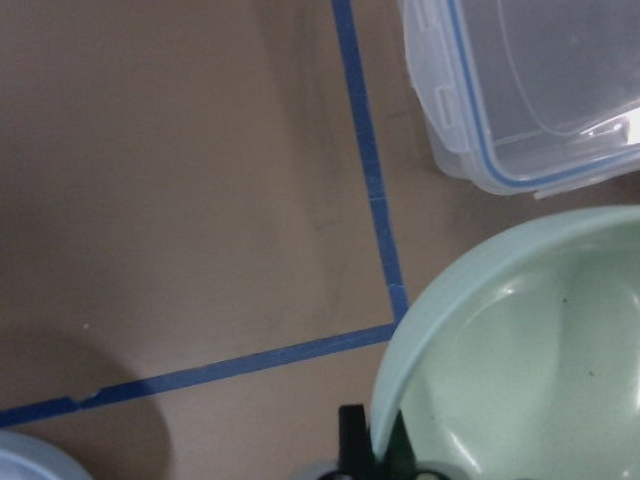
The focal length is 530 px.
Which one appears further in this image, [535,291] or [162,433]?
[162,433]

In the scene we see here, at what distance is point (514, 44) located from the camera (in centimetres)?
29.5

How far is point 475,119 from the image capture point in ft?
0.729

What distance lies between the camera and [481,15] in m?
0.291

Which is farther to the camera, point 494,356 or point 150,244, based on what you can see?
point 150,244

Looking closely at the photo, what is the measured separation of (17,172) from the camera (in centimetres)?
28.1

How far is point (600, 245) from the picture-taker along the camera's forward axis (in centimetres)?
15.5

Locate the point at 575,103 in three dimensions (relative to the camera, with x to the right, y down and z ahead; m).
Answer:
(0.146, -0.078, 0.303)

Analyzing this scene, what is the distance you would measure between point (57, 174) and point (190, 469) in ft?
0.592

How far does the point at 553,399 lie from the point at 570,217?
7.7 cm

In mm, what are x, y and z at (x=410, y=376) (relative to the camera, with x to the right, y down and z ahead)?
(23, 35, 135)

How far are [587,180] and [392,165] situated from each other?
0.337 ft

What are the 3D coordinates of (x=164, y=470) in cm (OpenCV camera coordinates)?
(-9.0, 13.3, 30.7)

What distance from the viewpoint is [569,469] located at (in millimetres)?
180

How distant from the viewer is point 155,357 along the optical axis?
299 mm

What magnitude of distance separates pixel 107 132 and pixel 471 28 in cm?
20.4

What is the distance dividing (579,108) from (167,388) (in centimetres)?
28.4

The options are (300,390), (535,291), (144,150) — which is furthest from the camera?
(300,390)

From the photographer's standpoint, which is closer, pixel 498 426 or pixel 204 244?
pixel 498 426

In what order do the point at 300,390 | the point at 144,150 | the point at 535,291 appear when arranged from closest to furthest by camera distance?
the point at 535,291, the point at 144,150, the point at 300,390

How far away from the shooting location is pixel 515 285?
16.9 cm

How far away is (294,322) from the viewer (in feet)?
0.997

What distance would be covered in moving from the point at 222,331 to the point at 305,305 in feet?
0.159
